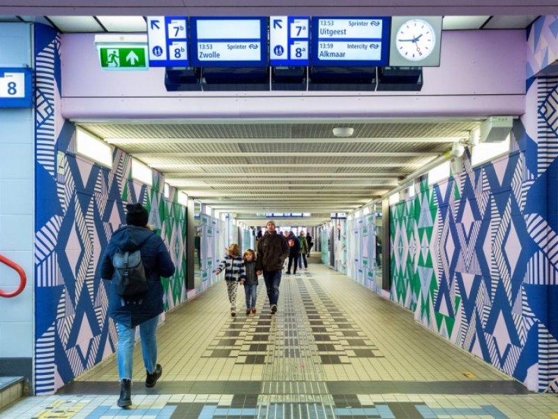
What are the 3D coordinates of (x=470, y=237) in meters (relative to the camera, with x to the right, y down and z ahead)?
(2.25, 0.33, 6.30)

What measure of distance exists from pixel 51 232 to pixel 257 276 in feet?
17.8

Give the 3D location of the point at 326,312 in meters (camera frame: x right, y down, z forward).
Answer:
(0.90, 1.97, 10.28)

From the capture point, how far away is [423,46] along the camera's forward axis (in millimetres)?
4152

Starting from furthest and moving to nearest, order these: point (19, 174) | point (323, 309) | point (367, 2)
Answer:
1. point (323, 309)
2. point (19, 174)
3. point (367, 2)

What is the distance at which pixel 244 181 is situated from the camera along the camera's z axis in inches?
451

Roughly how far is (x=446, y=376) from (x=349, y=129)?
9.18ft

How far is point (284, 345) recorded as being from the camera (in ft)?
22.8

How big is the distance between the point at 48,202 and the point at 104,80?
4.15ft

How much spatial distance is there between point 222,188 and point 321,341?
19.3 feet

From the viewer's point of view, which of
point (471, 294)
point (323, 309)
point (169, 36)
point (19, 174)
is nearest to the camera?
point (169, 36)

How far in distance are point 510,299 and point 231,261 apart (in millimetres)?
5360

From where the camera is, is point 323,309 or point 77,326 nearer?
point 77,326

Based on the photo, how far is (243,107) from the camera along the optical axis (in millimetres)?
5086

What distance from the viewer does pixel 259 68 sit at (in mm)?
4141

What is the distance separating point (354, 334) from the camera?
7922 mm

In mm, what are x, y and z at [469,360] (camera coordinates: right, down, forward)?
(2159, 1709, 6082)

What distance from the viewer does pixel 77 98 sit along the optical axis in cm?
506

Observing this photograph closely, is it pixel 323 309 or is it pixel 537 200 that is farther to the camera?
pixel 323 309

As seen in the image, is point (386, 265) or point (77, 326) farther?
point (386, 265)

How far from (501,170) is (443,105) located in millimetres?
984

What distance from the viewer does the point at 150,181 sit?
8.69 metres

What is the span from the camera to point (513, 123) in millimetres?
5199
